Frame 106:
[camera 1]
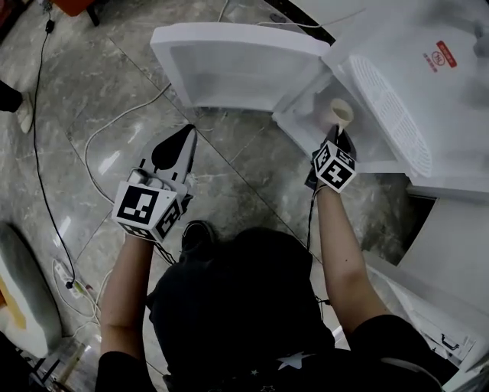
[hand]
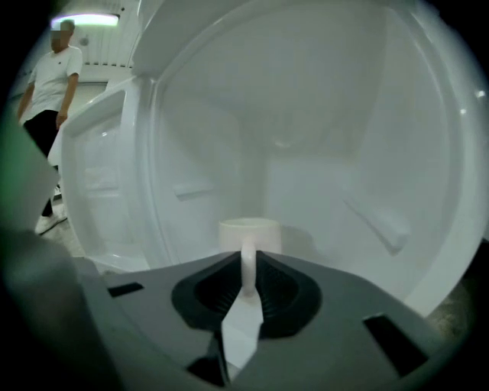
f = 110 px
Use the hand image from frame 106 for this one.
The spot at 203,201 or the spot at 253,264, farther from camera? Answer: The more distant is the spot at 203,201.
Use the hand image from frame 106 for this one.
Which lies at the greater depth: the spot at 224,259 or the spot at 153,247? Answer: The spot at 153,247 is further away.
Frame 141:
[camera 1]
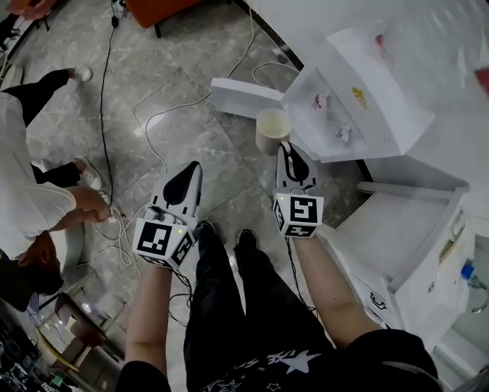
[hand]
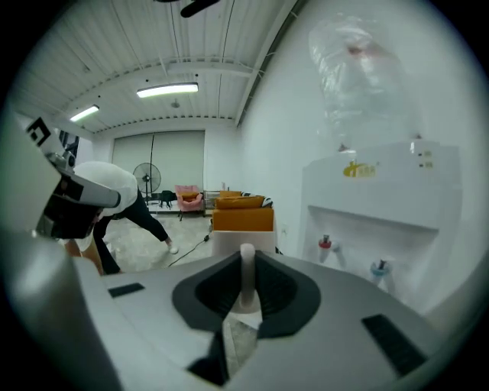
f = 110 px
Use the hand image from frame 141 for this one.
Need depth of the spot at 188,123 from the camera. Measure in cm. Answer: It's roughly 299.5 cm from the lens.
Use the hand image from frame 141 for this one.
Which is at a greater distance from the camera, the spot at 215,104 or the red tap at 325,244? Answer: It's the spot at 215,104.
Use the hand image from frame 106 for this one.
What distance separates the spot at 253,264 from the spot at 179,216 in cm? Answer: Approximately 13.5 cm.
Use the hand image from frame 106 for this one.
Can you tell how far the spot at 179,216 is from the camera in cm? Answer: Roughly 16.5 cm from the viewpoint.
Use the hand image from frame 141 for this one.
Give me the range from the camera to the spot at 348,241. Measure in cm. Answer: Somewhere near 17.6 cm.
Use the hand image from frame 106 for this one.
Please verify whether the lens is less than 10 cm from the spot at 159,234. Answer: No.
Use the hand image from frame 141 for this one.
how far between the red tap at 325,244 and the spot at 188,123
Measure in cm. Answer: ~412.0 cm
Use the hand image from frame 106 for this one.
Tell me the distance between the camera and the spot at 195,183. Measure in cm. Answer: Close to 17.3 cm.
